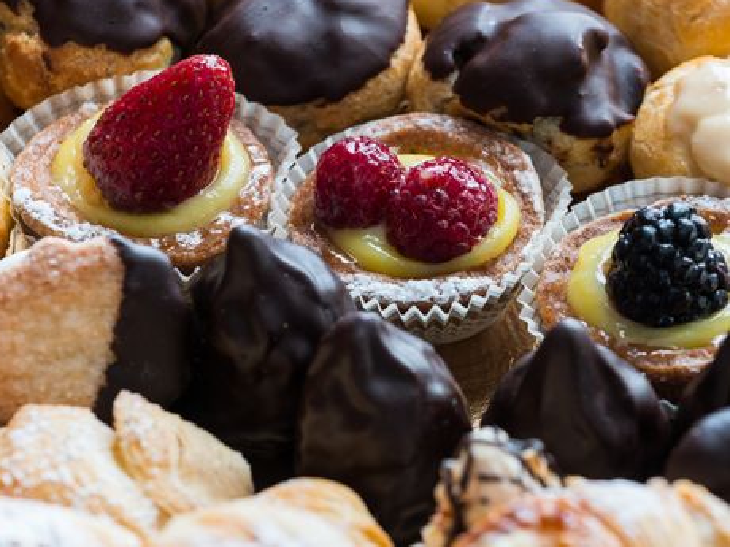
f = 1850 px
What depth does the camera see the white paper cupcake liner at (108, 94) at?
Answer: 13.6 in
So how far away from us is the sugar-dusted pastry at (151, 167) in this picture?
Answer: 12.1 in
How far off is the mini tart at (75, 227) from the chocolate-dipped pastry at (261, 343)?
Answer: 2.6 in
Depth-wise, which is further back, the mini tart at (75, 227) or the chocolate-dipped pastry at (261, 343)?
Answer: the mini tart
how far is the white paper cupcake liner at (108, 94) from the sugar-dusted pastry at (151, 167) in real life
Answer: 1.7 in
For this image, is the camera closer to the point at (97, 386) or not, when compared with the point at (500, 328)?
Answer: yes
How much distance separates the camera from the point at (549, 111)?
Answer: 13.0 in
